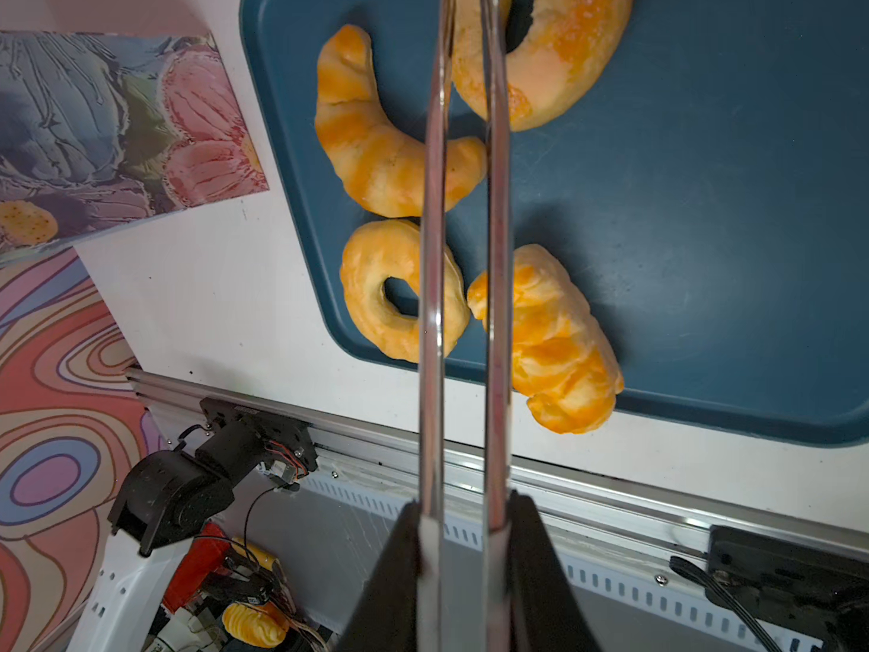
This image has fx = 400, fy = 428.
side shift to align with the golden pastry at 376,156 (centimeters)	left 5.2
side shift to align with the blue tray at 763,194 (centimeters)	right 14.5
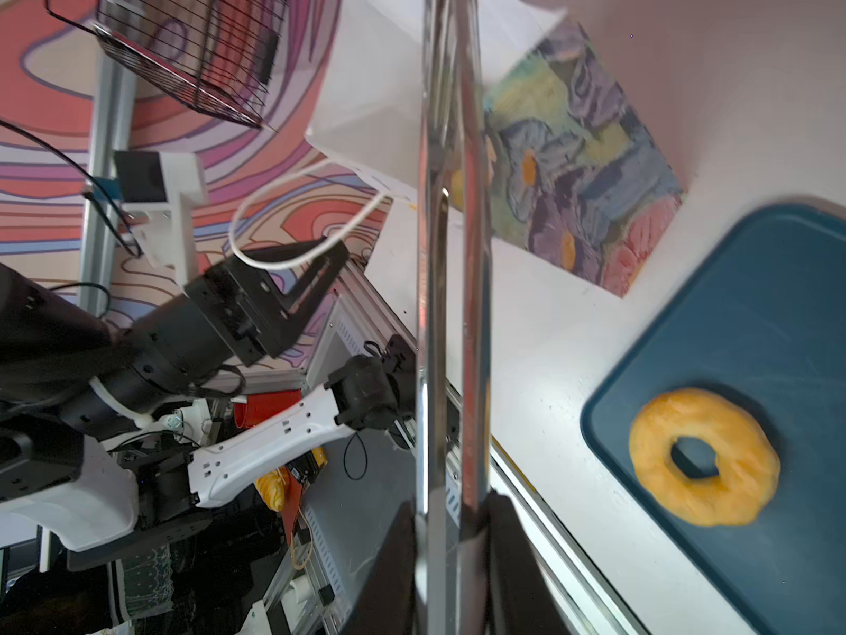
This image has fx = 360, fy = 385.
side shift to align with the blue tray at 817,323 (centimeters)	right 28.4
